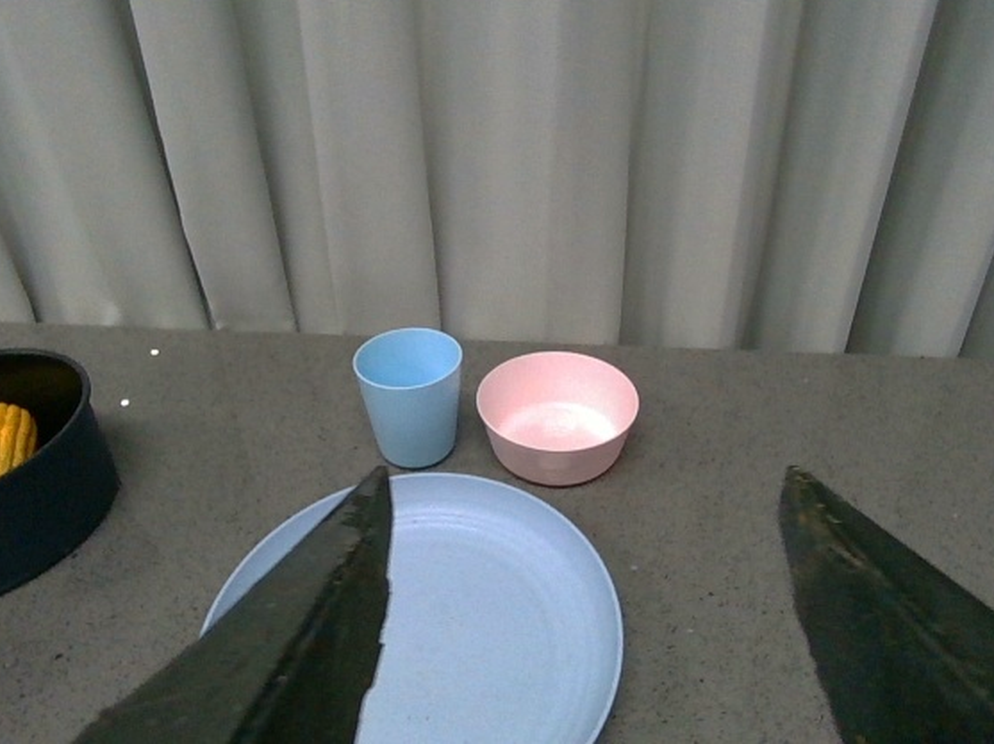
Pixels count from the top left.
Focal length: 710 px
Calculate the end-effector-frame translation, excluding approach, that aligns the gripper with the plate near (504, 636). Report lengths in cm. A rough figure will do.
left 1 / down 28

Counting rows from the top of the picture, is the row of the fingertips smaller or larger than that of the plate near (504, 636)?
smaller

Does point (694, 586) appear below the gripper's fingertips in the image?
yes

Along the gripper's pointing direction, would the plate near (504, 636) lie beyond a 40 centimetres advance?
no

